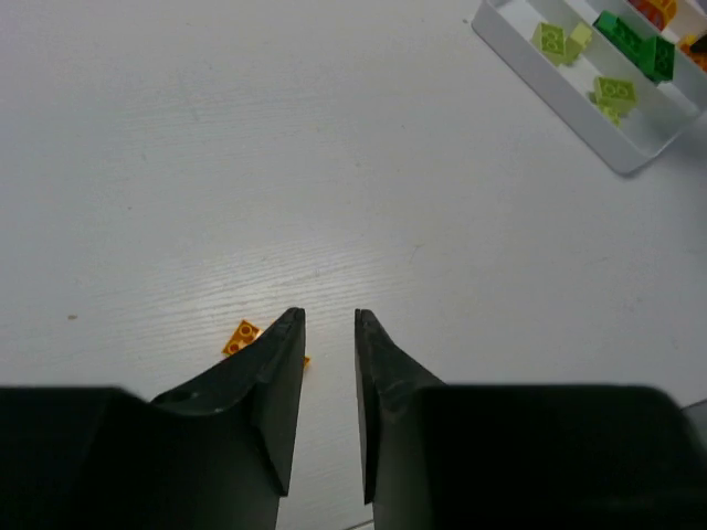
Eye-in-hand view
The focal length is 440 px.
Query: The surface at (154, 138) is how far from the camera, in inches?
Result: Roughly 15.7 in from the viewpoint.
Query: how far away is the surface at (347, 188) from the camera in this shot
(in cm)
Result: I'd estimate 41.9 cm.
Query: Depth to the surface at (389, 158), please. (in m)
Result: Looks like 0.439 m.
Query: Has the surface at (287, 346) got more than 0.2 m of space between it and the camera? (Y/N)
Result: N
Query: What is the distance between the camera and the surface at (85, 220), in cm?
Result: Maybe 36.4 cm.
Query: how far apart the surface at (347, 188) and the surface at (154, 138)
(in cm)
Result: Roughly 18.5 cm in a straight line.
